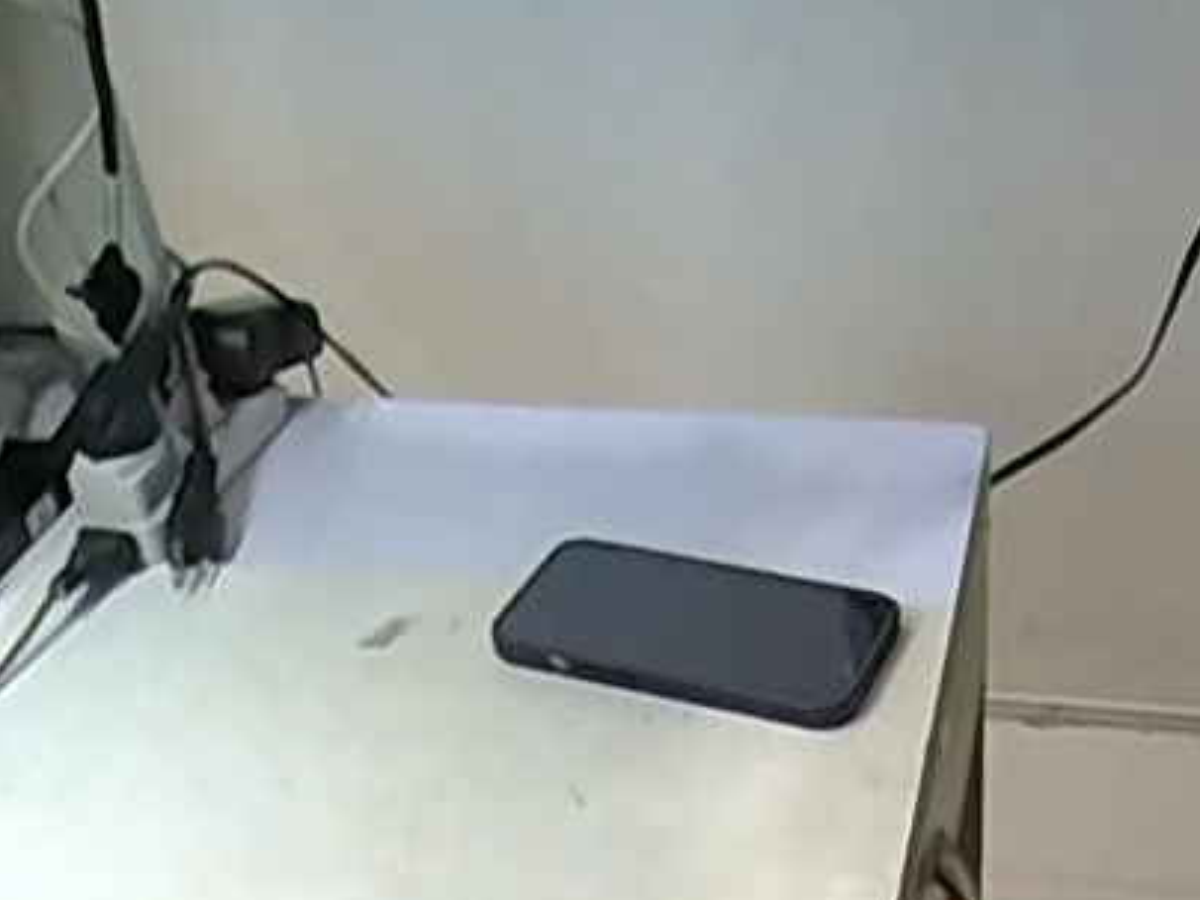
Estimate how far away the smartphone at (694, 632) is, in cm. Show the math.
Edge pixels: (511, 596), (885, 669)
Real size across the line of sight ~ 15.0 cm
Size in pixels = sqrt((885 - 511)**2 + (669 - 596)**2) = 381 px
Focal length ~ 1720 px
Distance = focal length * real size / size in pixels = 1720 * 15.0 / 381 = 67.7 cm
